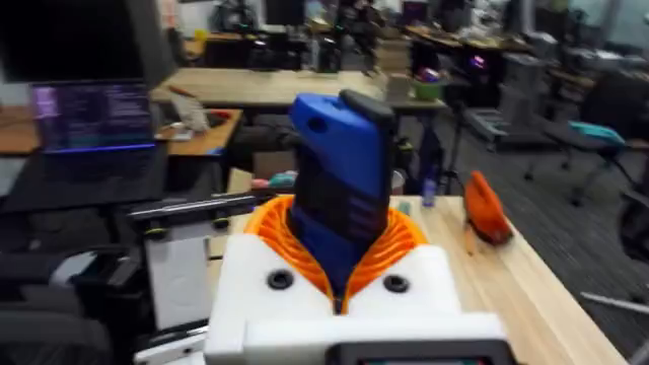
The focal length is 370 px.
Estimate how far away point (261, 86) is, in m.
2.435
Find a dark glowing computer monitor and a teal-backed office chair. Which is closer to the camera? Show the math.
Dark glowing computer monitor: at (96, 116), depth: about 107.9 cm
Teal-backed office chair: at (598, 137), depth: about 216.2 cm
Depths: 107.9 < 216.2
Closer to the camera: dark glowing computer monitor
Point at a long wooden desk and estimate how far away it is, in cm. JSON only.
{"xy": [274, 90], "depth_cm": 237.6}
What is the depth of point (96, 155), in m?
1.080
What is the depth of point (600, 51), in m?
3.670
